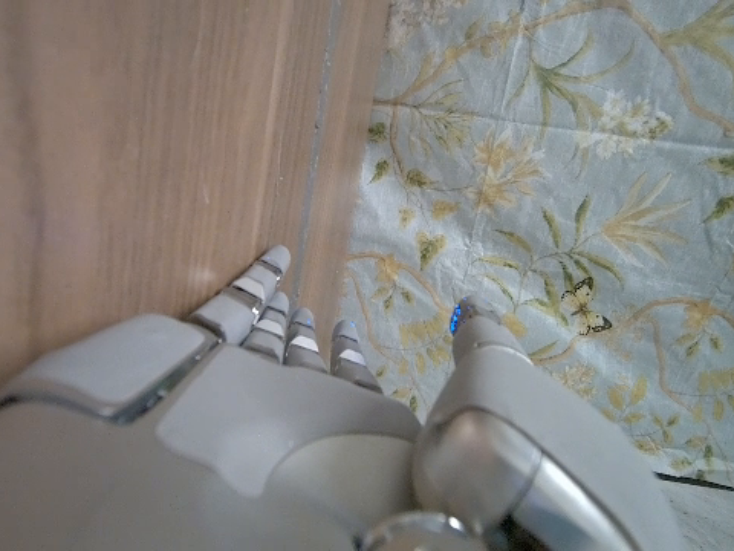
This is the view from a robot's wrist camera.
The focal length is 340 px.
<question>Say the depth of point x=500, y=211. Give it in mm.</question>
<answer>Roughly 502 mm.</answer>
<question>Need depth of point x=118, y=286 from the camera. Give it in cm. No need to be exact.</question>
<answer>9 cm, roughly.</answer>
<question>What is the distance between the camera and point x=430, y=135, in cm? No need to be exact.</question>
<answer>Maybe 50 cm.</answer>
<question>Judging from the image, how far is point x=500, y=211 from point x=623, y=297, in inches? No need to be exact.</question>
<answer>It's about 8 in.</answer>
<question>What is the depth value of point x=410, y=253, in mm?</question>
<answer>Approximately 528 mm.</answer>
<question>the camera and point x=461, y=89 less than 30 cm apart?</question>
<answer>no</answer>
